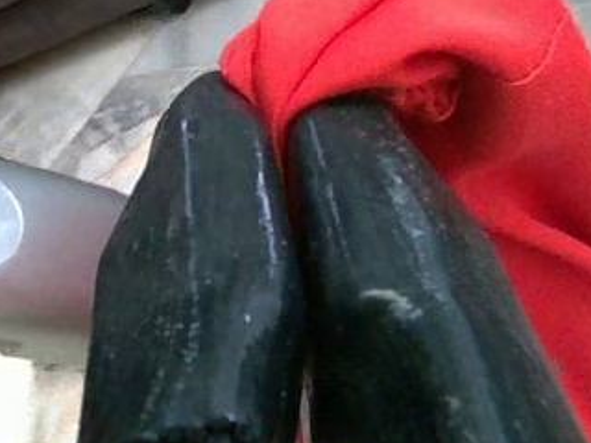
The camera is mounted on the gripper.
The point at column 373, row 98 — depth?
0.073 meters

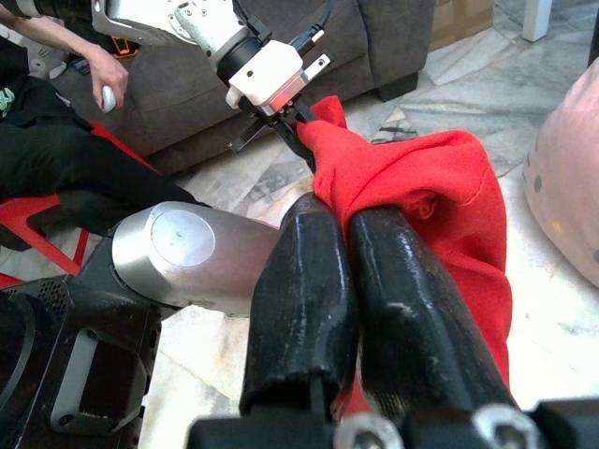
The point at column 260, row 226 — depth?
0.348 meters

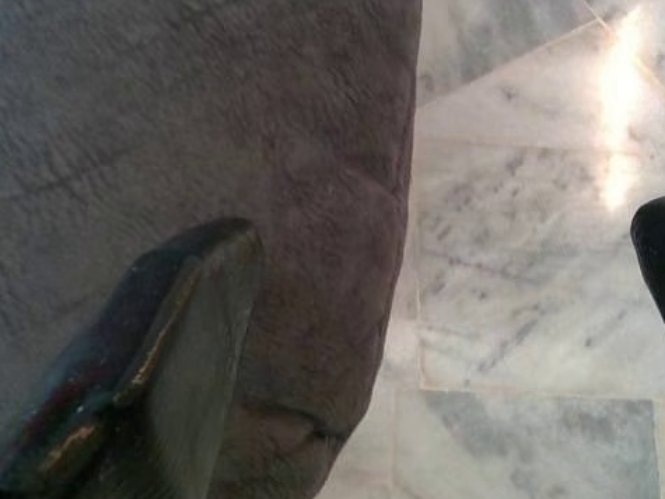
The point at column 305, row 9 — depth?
0.120 meters

